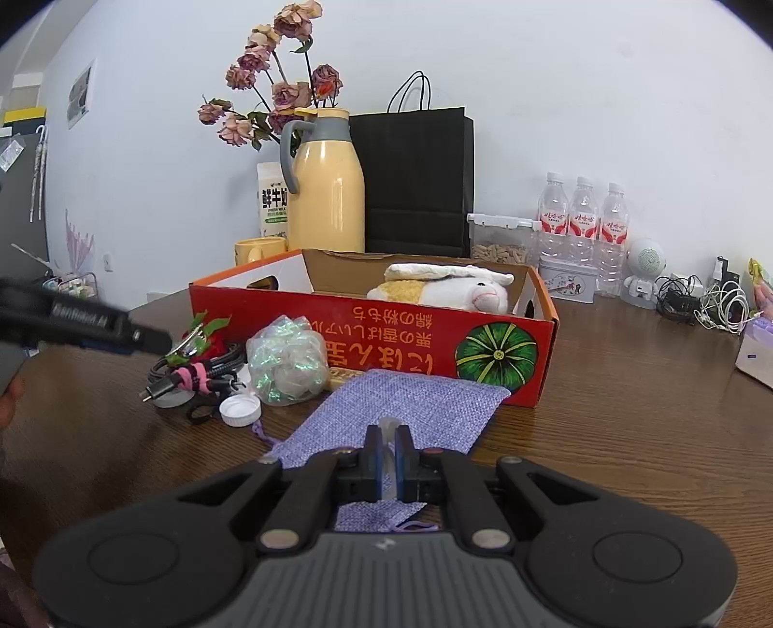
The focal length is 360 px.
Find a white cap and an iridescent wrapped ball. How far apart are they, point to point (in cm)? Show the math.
White cap: pixel (239, 410), depth ≈ 23.5 cm
Iridescent wrapped ball: pixel (288, 360), depth ≈ 24.0 cm
Difference in the image plane ≈ 5.1 cm
Depth difference = 24.0 − 23.5 = 0.5 cm
Straight-line distance = √(difference in the image plane² + depth difference²) = √(5.1² + 0.5²) = 5.1 cm
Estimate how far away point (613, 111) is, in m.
0.50
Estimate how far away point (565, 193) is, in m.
0.60
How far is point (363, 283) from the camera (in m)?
0.50
